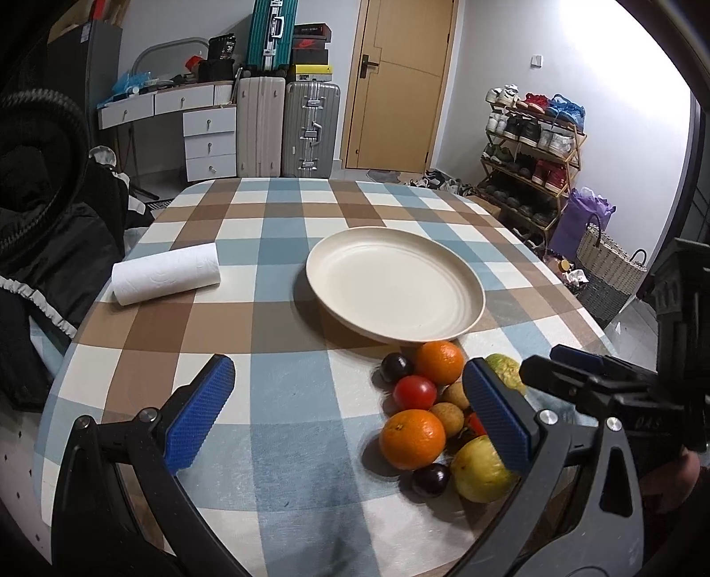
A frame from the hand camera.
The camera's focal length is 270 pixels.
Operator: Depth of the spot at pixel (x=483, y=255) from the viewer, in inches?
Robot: Approximately 18.7 in.
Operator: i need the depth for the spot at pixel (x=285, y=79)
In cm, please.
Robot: Its depth is about 166.2 cm.
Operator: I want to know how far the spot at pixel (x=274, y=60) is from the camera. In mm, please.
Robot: About 1493 mm.
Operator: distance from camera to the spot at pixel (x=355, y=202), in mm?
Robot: Estimated at 588 mm.
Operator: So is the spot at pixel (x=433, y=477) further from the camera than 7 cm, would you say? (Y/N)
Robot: Y
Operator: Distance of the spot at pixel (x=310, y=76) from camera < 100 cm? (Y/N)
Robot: N
